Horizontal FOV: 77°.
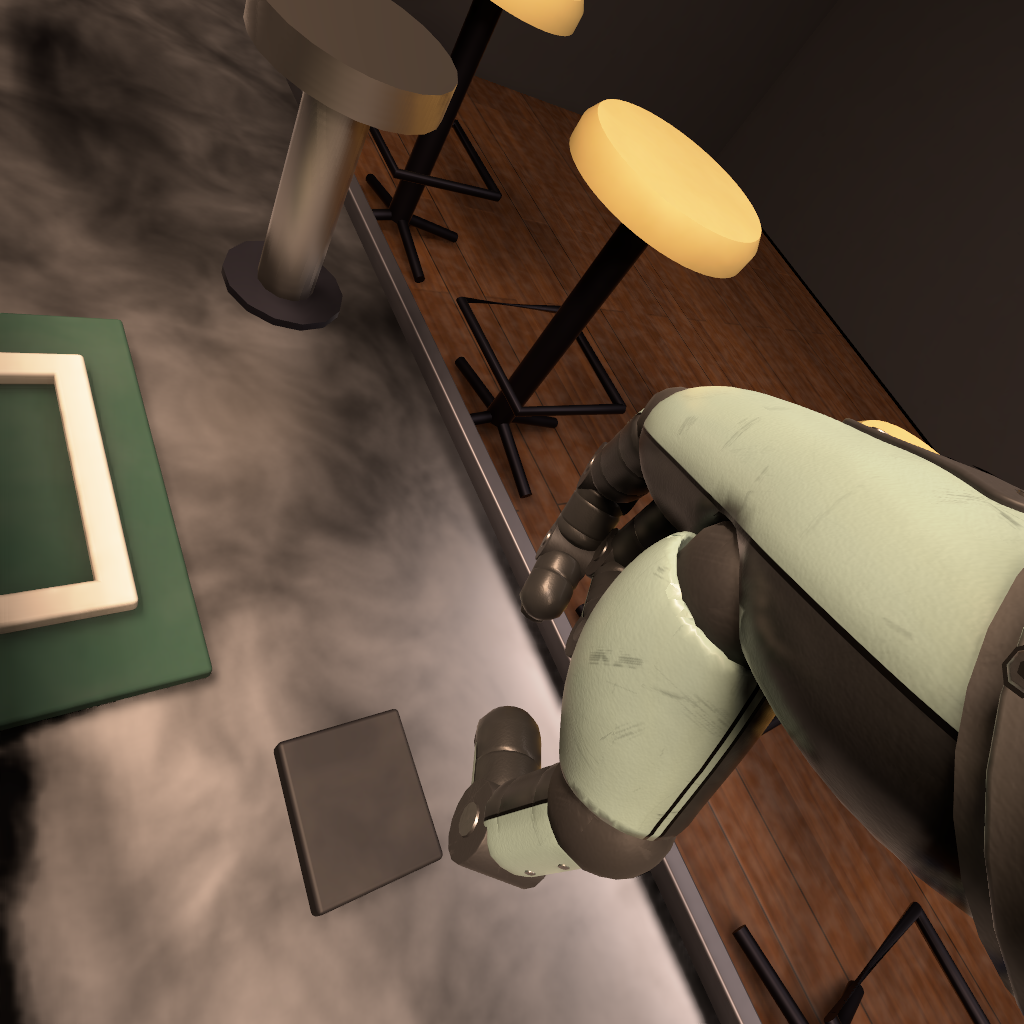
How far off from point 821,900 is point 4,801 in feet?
5.44

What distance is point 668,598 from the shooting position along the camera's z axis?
88 millimetres

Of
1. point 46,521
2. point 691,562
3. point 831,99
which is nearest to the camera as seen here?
point 691,562

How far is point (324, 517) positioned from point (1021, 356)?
3.66 m

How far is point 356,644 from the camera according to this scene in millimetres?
286

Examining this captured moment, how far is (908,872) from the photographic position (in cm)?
159.1

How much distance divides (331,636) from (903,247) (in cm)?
389.7

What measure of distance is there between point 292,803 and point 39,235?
299 millimetres

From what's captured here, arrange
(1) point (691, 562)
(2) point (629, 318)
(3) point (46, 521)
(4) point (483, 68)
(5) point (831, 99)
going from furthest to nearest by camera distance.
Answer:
(5) point (831, 99) > (4) point (483, 68) > (2) point (629, 318) > (3) point (46, 521) > (1) point (691, 562)

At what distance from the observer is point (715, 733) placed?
0.09 metres

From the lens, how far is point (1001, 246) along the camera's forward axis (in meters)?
2.97

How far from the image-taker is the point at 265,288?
36.6 cm

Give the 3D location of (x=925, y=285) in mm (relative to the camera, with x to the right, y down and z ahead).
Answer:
(2065, -1131, 3220)

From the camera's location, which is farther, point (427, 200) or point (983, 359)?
point (983, 359)

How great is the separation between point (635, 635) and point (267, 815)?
0.20 m

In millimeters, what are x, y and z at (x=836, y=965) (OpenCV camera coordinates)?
(677, 945, 1344)

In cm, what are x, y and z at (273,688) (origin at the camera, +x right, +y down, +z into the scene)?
(-9.6, 7.1, 25.9)

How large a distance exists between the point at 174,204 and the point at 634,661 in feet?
1.33

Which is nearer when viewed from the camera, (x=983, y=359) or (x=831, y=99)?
(x=983, y=359)

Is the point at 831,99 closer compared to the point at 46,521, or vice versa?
the point at 46,521

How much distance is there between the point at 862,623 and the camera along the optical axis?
6.3cm

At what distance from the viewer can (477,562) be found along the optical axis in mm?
344

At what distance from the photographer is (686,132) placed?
373.4 cm
